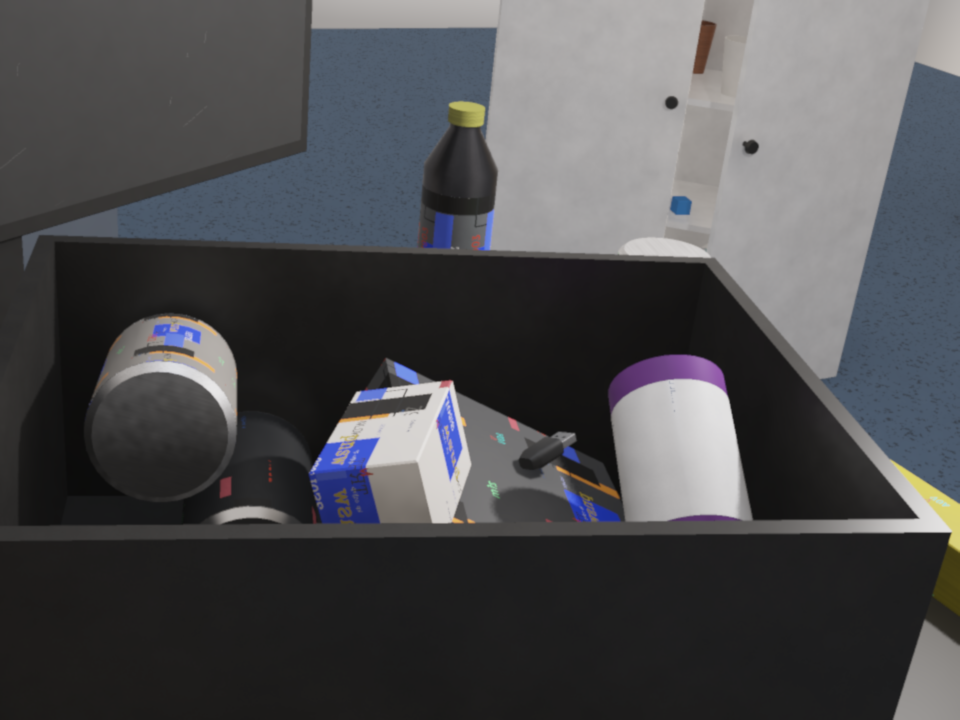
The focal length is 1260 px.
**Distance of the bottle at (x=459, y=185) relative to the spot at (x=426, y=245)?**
It comes to 65 millimeters.

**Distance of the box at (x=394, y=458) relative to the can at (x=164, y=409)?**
It comes to 158 millimeters.

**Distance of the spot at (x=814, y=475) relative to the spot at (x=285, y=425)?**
It comes to 304 millimeters.

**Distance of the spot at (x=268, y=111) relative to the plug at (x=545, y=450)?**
It comes to 445 millimeters.

